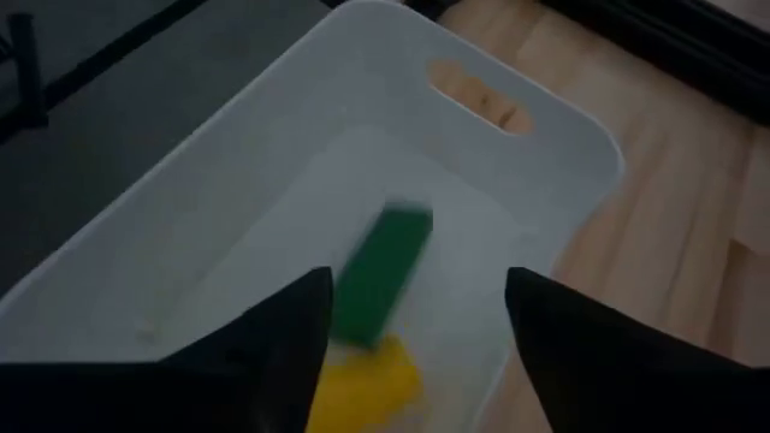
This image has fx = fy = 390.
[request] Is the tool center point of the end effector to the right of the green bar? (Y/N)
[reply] Y
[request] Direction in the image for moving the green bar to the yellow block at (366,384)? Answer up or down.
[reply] down
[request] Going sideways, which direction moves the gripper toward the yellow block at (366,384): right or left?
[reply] left
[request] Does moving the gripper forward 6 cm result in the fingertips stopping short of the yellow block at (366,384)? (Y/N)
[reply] N
